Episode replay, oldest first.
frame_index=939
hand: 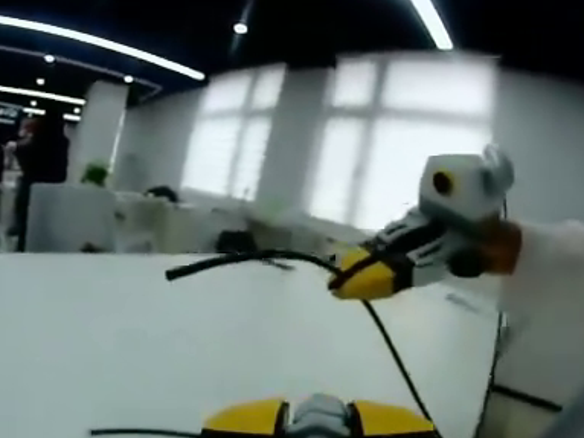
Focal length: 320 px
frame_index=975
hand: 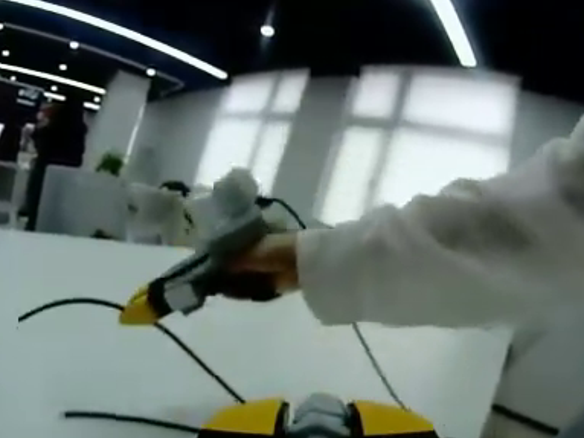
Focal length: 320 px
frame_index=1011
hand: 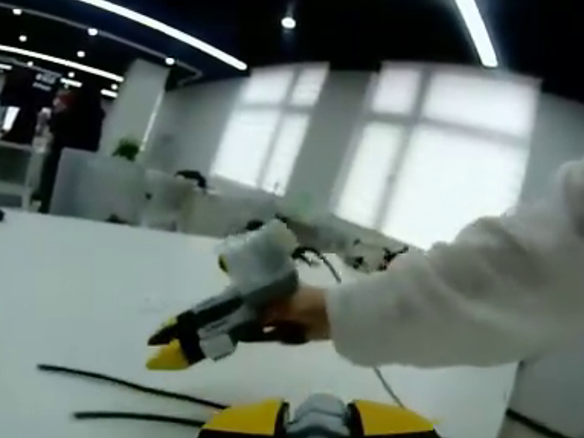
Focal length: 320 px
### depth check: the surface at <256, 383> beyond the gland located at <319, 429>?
yes

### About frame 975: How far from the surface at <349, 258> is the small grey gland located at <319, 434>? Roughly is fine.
About 0.2 m, straight-line.

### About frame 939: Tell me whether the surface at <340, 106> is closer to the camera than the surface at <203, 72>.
yes

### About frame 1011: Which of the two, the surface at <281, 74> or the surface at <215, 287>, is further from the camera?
The surface at <281, 74>, by depth.

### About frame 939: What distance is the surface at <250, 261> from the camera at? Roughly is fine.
Looks like 1.4 m.

